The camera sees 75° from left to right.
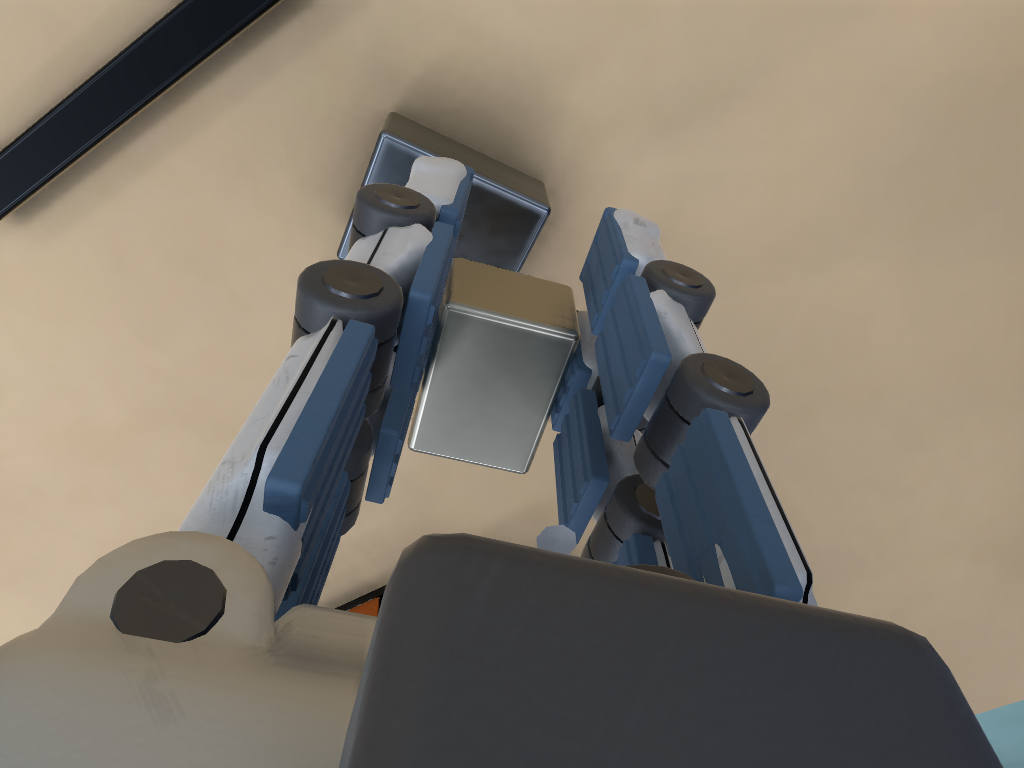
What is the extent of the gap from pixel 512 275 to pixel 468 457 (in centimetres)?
4.7

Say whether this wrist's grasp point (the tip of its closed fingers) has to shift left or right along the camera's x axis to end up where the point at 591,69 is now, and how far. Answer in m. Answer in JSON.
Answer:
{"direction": "right", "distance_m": 0.025}

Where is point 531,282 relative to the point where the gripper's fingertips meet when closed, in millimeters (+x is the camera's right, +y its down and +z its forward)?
(5, -10, 14)

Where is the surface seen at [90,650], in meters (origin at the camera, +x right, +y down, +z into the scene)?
(-0.028, 0.018, 0.045)

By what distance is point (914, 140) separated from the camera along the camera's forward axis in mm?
224

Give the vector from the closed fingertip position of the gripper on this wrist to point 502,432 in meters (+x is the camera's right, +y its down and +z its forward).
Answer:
(-0.002, 0.027, 0.014)

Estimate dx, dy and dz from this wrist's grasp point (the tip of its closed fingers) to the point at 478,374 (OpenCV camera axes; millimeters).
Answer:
(-8, 13, 4)

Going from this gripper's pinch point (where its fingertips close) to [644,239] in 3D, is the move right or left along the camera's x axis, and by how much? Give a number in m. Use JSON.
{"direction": "right", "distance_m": 0.028}

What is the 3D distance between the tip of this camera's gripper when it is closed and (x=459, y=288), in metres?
0.013

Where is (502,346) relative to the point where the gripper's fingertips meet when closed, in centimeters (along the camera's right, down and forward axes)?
(-0.2, 0.7, 0.0)

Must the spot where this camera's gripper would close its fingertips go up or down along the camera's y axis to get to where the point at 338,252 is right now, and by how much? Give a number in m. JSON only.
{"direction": "up", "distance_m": 0.027}

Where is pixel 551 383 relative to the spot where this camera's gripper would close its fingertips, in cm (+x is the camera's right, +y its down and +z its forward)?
(0.9, 1.5, 0.6)

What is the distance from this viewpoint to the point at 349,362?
0.082m

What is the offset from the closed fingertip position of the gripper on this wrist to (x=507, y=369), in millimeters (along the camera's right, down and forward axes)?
(-1, 12, 3)

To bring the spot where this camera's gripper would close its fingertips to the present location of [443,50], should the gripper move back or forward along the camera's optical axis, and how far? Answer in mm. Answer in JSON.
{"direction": "forward", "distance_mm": 53}

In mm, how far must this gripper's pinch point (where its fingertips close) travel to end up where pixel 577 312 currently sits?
26

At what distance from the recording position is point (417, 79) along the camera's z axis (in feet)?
0.676

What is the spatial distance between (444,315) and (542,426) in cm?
3.8

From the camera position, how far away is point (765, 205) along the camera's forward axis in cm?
23.5

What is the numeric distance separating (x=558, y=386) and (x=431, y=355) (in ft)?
0.099
